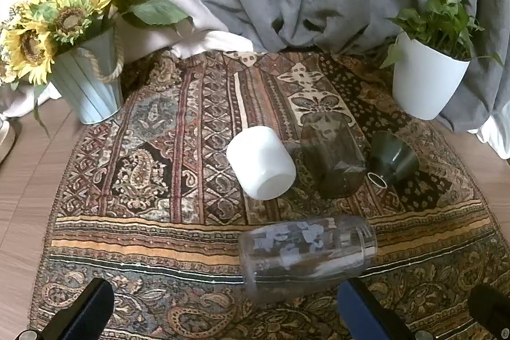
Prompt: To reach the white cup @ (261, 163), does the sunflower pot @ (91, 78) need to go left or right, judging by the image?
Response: right

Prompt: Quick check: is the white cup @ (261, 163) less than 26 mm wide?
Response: no

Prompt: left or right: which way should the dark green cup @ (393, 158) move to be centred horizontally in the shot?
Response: left

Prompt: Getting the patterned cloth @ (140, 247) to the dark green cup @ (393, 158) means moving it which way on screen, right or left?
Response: right

